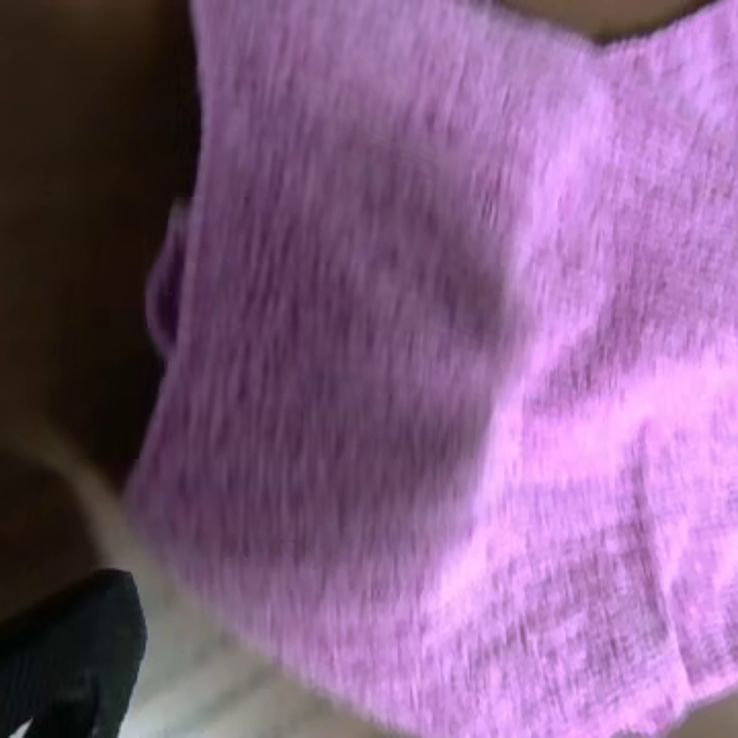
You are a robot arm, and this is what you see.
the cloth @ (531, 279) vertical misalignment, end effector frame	up by 3 cm
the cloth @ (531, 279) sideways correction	right by 2 cm
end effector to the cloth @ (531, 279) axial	6 cm
